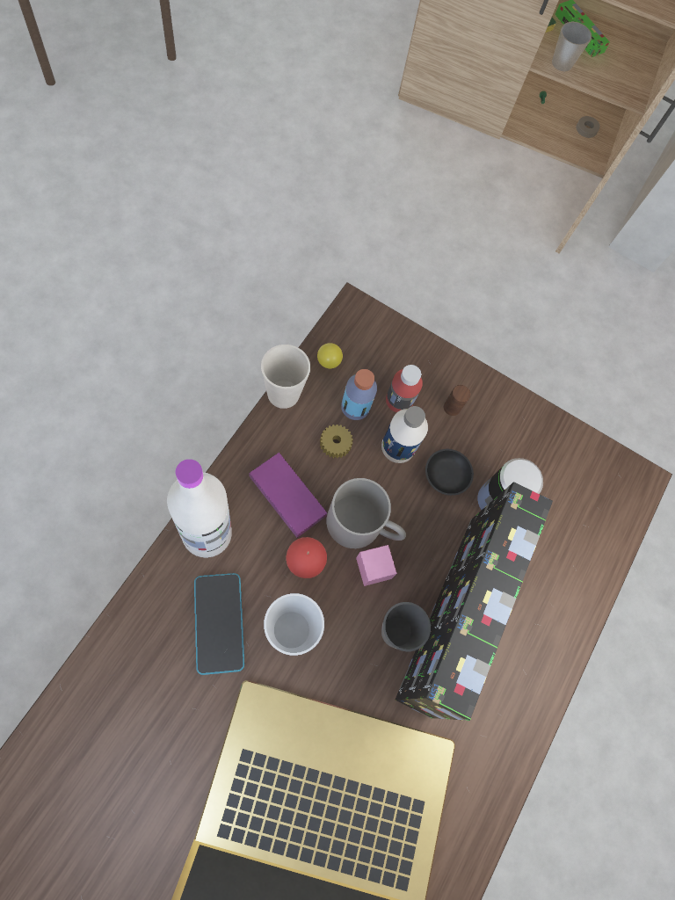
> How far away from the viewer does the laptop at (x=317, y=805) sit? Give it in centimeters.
95.1 centimetres.
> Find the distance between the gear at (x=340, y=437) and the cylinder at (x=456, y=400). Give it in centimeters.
19.8 centimetres.
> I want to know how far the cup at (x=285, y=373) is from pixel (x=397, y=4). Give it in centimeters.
190.3 centimetres.
